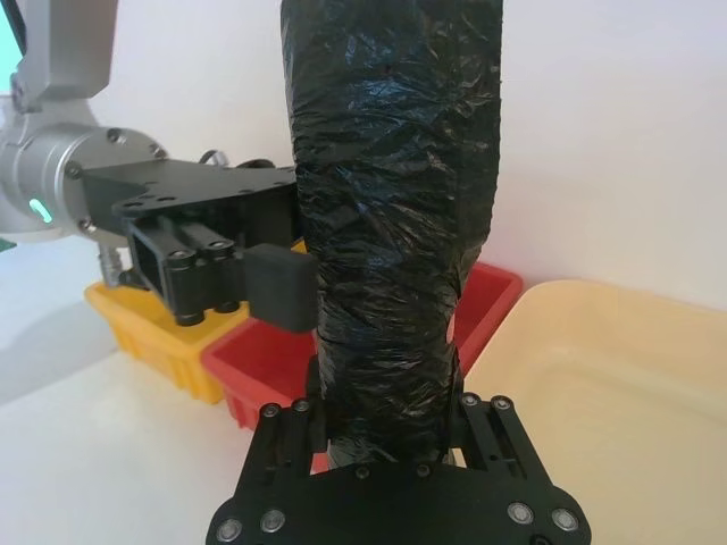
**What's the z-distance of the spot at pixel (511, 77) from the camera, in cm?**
35.3cm

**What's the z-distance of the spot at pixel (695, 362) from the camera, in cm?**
36.1cm

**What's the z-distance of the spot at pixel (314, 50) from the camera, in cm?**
10.5cm

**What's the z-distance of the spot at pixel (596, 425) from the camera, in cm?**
35.2cm

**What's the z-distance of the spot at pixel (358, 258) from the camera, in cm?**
12.3cm

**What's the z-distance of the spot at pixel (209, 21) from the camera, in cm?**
51.7cm

